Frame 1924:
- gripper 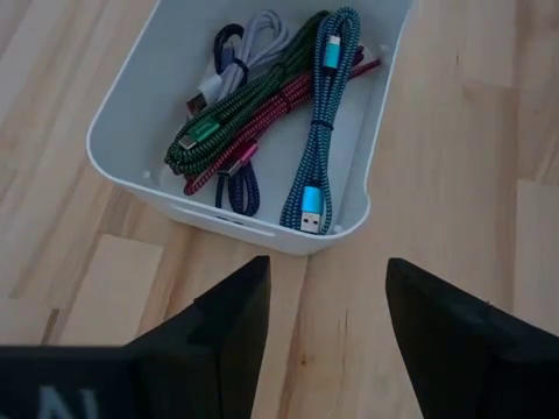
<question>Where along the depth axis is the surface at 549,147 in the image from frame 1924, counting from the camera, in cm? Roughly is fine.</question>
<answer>28</answer>
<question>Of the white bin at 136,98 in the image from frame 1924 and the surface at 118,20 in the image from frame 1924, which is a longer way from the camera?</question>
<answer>surface at 118,20 in the image from frame 1924</answer>
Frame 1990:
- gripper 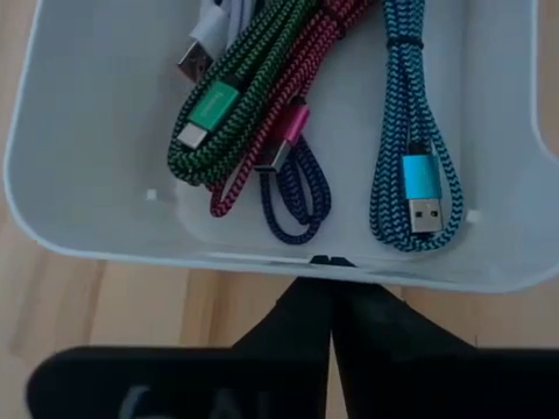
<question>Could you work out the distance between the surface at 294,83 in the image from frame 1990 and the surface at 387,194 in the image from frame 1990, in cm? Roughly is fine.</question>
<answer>5</answer>
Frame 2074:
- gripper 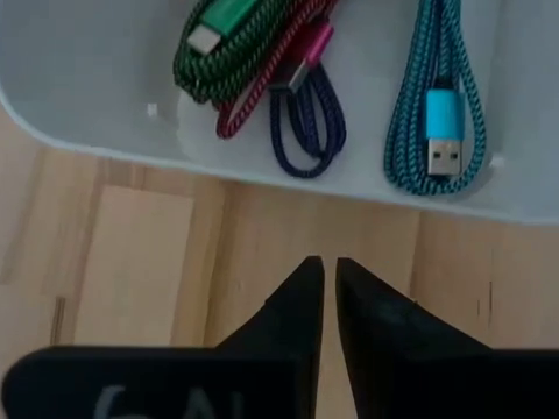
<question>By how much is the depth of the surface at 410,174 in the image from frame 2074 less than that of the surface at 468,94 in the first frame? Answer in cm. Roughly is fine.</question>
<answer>15</answer>
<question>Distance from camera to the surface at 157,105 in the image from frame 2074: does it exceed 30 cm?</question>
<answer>No.</answer>
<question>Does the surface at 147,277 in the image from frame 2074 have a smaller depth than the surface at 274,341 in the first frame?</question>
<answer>Yes.</answer>
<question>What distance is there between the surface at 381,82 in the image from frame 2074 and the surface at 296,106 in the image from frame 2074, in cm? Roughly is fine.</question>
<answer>4</answer>
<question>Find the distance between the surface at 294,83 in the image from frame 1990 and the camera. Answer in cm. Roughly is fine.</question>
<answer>14</answer>
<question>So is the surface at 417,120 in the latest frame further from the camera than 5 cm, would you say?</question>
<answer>Yes.</answer>
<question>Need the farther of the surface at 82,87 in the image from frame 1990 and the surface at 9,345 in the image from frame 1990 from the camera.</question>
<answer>surface at 9,345 in the image from frame 1990</answer>
